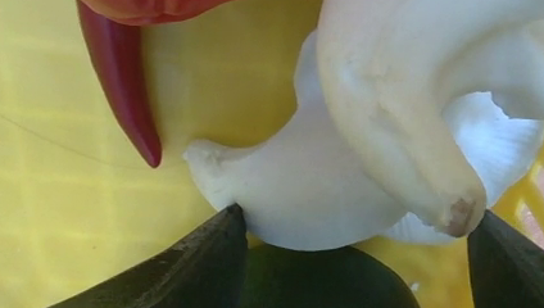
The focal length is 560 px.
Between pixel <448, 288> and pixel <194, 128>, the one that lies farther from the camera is pixel <448, 288>.
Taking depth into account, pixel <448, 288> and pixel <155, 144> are five inches apart.
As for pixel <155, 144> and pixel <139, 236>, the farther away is pixel <139, 236>.
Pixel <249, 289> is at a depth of six inches.
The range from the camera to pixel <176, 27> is six inches.
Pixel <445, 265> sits eight inches from the camera.
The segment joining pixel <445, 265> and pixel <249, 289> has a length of three inches.
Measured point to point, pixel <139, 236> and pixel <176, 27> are three inches apart.
